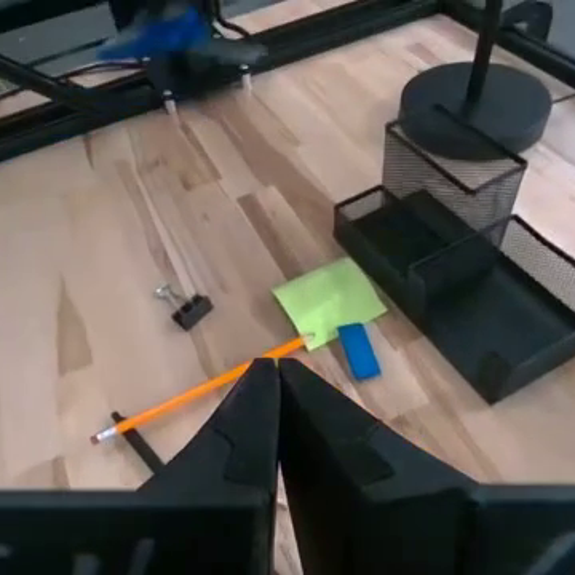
To point right at the orange pencil, I need to shift 4.5 centimeters left and 15.5 centimeters down.
The along-axis distance from the fingertips to the orange pencil works out to 24.3 centimeters.
Measured sideways from the fingers, the position of the small blue block near [363, 364] is 8.7 centimeters right.
The fingertips would draw even with the small blue block near [363, 364] after a forward move of 25.3 centimeters.
